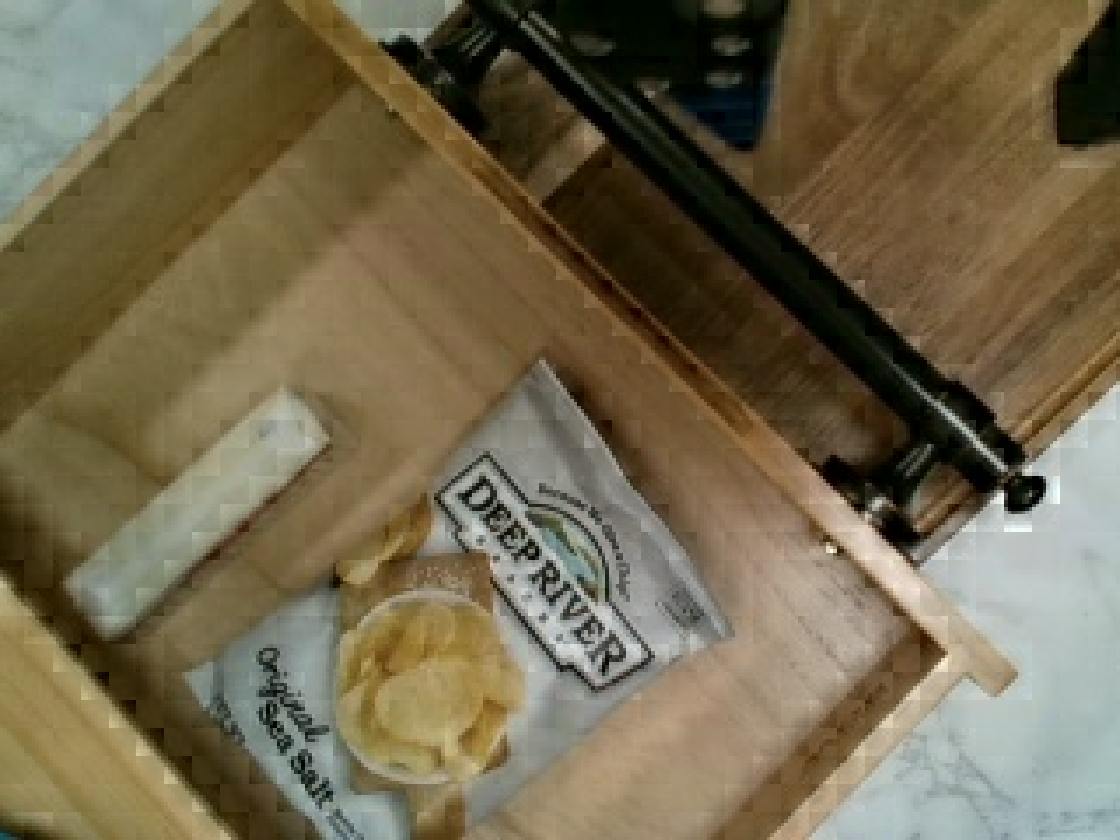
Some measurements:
Does the width of the small pale block seen at (197,516) exceed 44 millimetres? True or false?

false

which way does the drawer seen at (152,330) need to move to get to the handle? left or right?

right

Answer right or left: where is the small pale block seen at (197,516) relative to the handle in the photo?

left

If the robot picked up the chip bag seen at (467,645) and carried it over to the small pale block seen at (197,516), would it move up or down in the image?

up

Relative to the chip bag seen at (467,645), is the small pale block seen at (197,516) on the left or the right in the image?

left

In the displayed image, does the drawer seen at (152,330) lie down or up relative to the small pale block seen at (197,516)?

up

